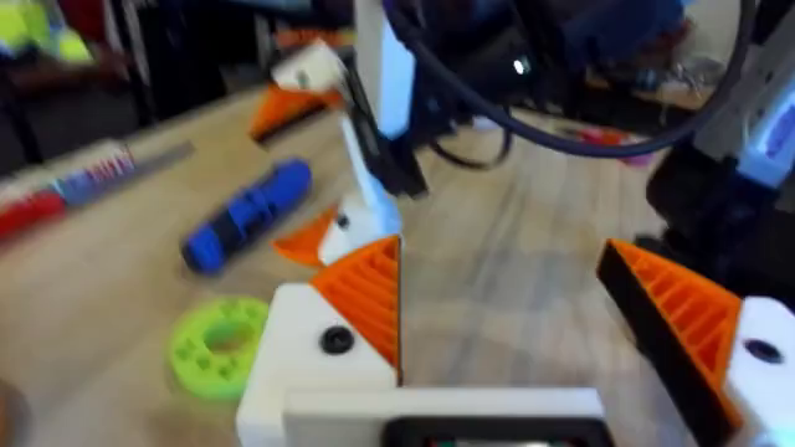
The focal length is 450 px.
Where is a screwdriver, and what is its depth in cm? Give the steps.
Position in the image: (249, 210)
Edge pixels: (234, 198), (263, 233)
Size in pixels = sqrt((263 - 234)**2 + (233 - 198)**2) = 45 px
Real size ~ 4.8 cm
Depth = focal length * real size / size in pixels = 450 * 4.8 / 45 = 48.0 cm
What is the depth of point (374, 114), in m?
0.30
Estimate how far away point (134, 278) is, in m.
0.43
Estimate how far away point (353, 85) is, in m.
0.32
